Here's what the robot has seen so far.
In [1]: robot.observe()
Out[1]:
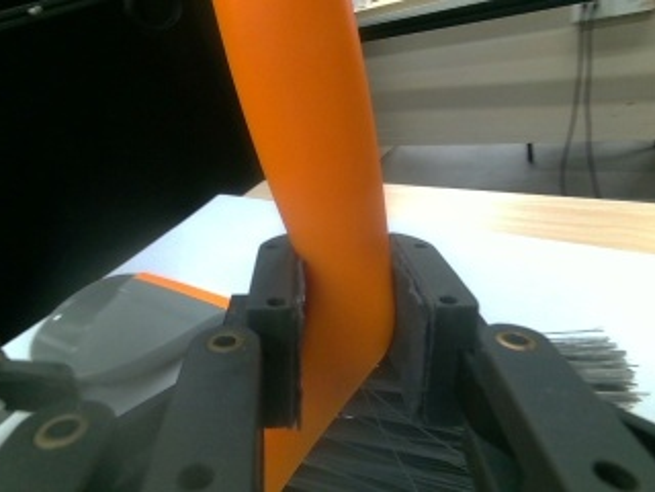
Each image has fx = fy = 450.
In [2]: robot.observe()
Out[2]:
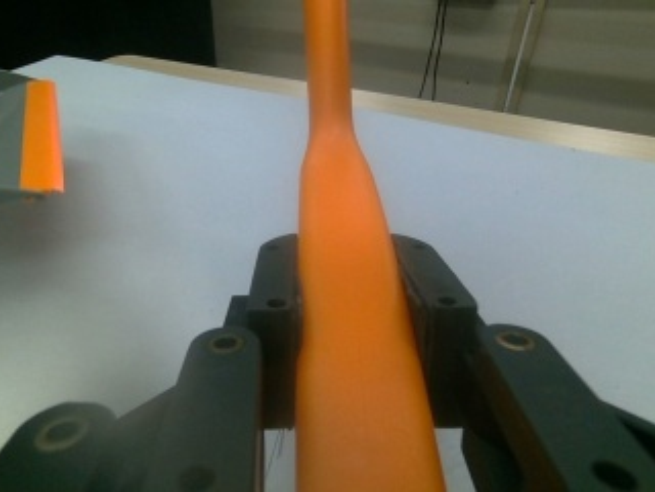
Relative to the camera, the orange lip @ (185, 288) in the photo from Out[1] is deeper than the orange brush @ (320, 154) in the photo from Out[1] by 14.3 in.
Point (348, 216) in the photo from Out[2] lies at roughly 4.3 in from the camera.
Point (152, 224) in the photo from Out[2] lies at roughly 10.2 in from the camera.
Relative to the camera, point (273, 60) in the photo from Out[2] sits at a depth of 61.1 in.
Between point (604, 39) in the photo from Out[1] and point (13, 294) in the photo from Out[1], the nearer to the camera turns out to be point (13, 294) in the photo from Out[1].
